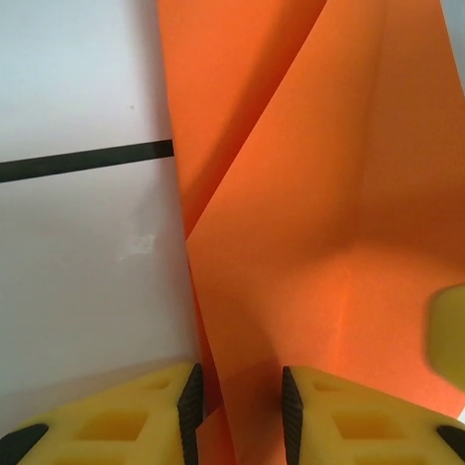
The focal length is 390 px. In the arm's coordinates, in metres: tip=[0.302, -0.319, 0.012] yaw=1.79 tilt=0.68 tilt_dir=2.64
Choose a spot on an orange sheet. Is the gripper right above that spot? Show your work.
Orange sheet: pixel (336, 197)
Where the gripper would land: (236, 379)
Error right in the picture ≈ 0.031 m
Error up in the picture ≈ 0.047 m
Picture right, in the arm's axes = (cos(yaw), sin(yaw)) = (cos(1.79), sin(1.79)) = (-0.217, 0.976)
Picture up, in the arm's axes = (-sin(yaw), cos(yaw)) = (-0.976, -0.217)
Move = error right × picture right + error up × picture up = 0.031 × (-0.217, 0.976) + 0.047 × (-0.976, -0.217) = (-0.053, 0.020) m
Target = tip + move = (0.302, -0.319) + (-0.053, 0.020) = (0.249, -0.299) m
Length of the move = √((-0.053)² + 0.020²) = 0.057 m
Lined up (within 0.02 m)? 0.057 ≥ 0.02, so no
